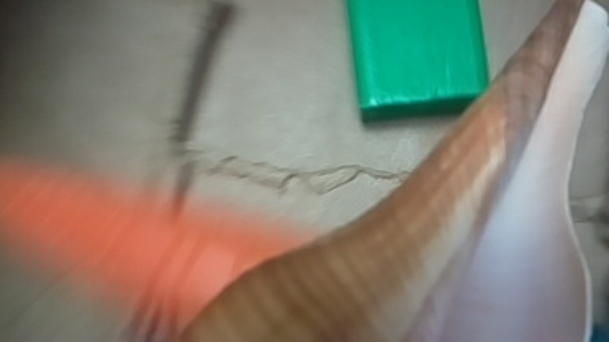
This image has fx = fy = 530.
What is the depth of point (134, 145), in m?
0.129
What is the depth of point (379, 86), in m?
0.116
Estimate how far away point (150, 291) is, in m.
0.127
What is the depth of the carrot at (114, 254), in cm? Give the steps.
Actual size ~ 2.7 cm
Endpoints: (105, 293), (132, 186)
Size in the image = sqrt((132 - 105)**2 + (293 - 186)**2) = 110 px
Depth = focal length * actual size / size in the image = 530 * 2.7 / 110 = 13.0 cm
